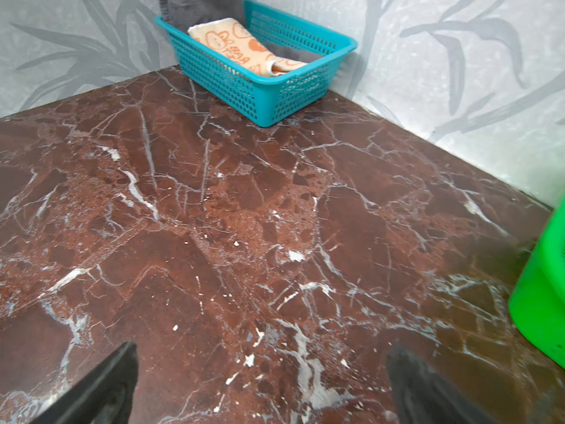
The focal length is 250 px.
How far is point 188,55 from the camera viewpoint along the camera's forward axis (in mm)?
493

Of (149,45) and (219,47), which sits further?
(149,45)

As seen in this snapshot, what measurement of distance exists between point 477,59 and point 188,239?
0.532m

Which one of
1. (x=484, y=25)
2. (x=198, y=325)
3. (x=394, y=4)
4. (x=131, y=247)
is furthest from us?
(x=394, y=4)

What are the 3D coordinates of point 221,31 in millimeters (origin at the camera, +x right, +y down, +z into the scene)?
(-135, -370, 533)

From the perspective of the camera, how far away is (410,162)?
18.31 inches

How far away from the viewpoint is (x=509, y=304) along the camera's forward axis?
0.313 metres

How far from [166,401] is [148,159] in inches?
12.66

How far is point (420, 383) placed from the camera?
0.079 m

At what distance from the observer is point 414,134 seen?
51.8cm

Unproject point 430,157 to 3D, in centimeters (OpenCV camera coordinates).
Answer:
(26.4, -9.1, 47.7)

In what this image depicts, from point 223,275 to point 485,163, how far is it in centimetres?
51.4

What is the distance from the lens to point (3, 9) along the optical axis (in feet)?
1.288

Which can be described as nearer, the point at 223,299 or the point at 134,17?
the point at 223,299

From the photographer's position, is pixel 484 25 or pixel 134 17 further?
pixel 134 17

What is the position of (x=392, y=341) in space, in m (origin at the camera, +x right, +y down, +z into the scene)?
(0.115, 0.128, 0.276)

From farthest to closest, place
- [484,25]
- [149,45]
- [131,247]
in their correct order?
[149,45], [484,25], [131,247]

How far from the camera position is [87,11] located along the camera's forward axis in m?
0.476

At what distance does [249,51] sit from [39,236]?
0.484 meters

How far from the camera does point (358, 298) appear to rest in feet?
0.986

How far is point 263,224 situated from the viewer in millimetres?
345

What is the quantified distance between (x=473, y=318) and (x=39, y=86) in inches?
32.72

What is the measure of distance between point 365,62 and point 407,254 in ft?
1.361
